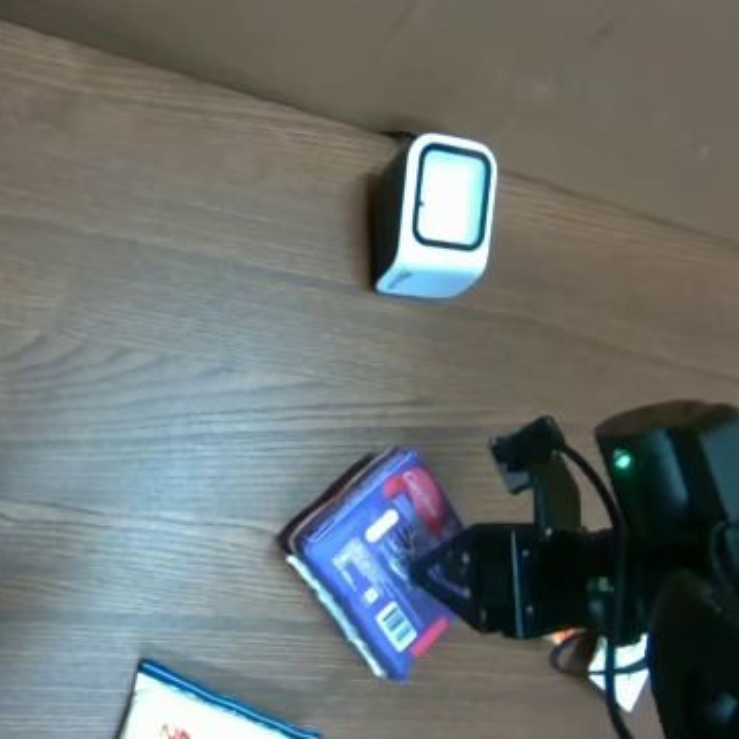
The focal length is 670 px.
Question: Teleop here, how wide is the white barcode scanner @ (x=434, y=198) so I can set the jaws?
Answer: 10.5 centimeters

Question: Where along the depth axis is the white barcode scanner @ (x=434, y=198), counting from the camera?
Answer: 55.4 centimeters

